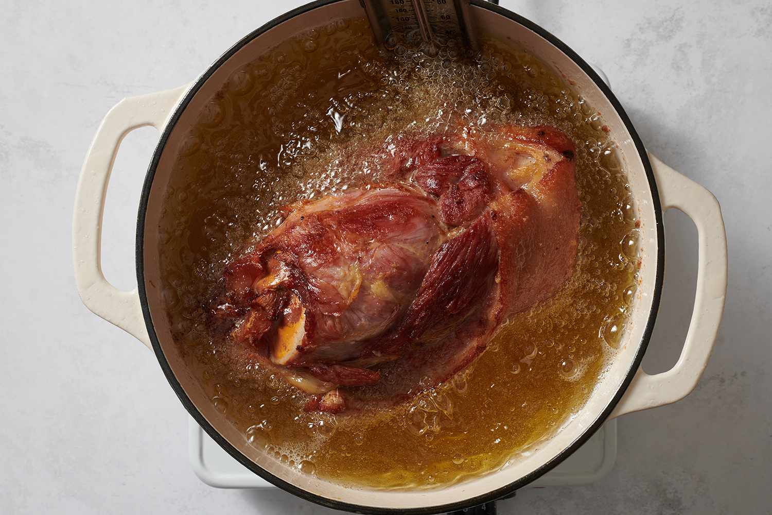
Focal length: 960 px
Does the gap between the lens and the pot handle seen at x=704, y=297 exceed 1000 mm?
No

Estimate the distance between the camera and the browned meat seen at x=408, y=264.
508 mm

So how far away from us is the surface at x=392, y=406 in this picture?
560 mm

